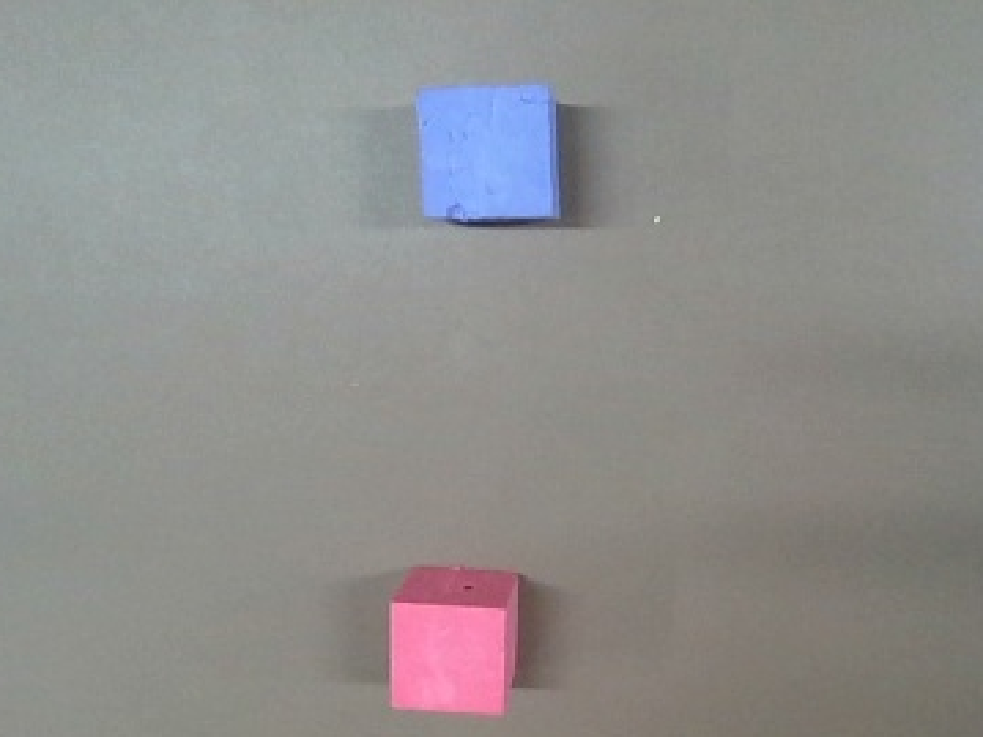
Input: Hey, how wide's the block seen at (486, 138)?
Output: 6.4 cm
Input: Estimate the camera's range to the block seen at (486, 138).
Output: 49.0 cm
